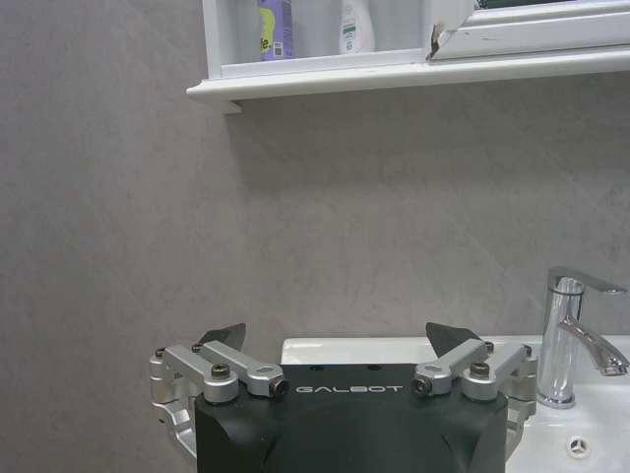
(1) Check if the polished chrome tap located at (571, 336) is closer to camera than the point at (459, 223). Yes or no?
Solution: yes
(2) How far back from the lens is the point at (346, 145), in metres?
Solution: 0.578 metres
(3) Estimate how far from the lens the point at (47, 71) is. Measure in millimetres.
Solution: 618 millimetres
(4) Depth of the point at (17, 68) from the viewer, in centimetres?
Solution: 62.3 centimetres
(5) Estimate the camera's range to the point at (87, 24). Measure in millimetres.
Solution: 598 millimetres
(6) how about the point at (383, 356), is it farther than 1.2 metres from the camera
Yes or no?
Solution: no
